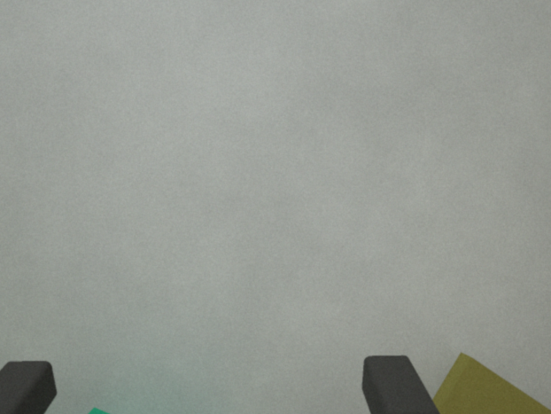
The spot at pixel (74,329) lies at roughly 11 cm from the camera.
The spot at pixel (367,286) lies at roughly 12 cm from the camera.
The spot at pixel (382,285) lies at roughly 12 cm from the camera.
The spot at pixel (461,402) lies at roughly 11 cm from the camera.
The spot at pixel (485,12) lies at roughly 13 cm from the camera.
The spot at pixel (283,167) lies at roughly 12 cm from the camera.
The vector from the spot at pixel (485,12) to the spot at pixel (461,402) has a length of 12 cm.
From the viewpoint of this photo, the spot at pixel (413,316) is 12 cm away.
